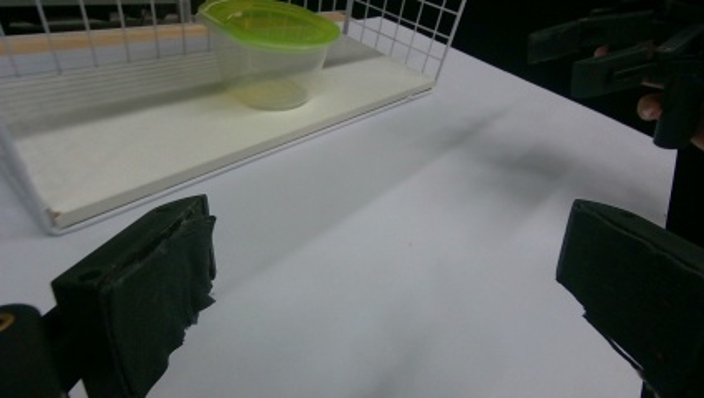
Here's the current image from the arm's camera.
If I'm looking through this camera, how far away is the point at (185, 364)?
~154 mm
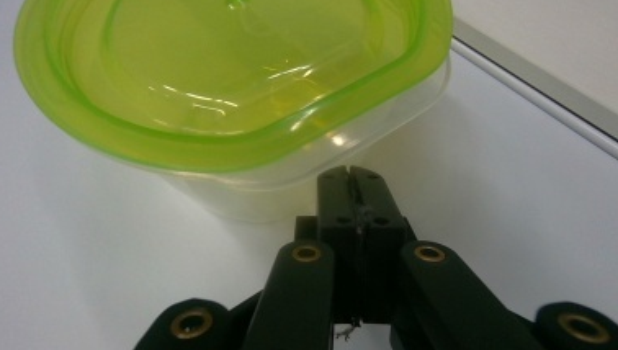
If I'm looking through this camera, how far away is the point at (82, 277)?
~116 mm
